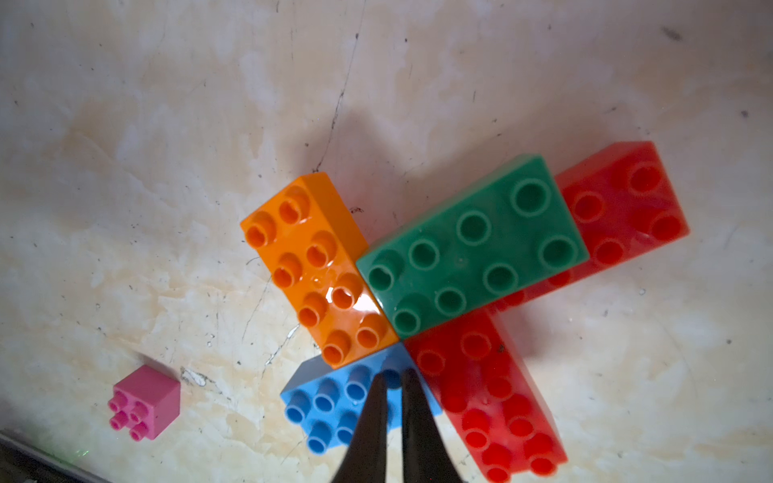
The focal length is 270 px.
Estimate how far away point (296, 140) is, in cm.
12.6
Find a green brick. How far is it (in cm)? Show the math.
Position in the image: (497, 238)
Opposite edges: (375, 296), (564, 202)
Span in the image = sqrt((564 - 375)^2 + (296 - 202)^2) = 211 px
Actual span: about 6.2 cm
Distance = focal length * actual span / span in the image = 270 * 6.2 / 211 = 7.9 cm
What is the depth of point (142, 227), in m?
0.161
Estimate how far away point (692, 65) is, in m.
0.091
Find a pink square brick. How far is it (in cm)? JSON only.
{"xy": [143, 403], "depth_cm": 17.5}
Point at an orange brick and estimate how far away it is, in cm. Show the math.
Position in the image: (304, 235)
Opposite edges: (278, 194), (373, 352)
Span in the image = sqrt((373 - 278)^2 + (352 - 194)^2) = 184 px
Actual span: about 6.2 cm
Distance = focal length * actual span / span in the image = 270 * 6.2 / 184 = 9.1 cm
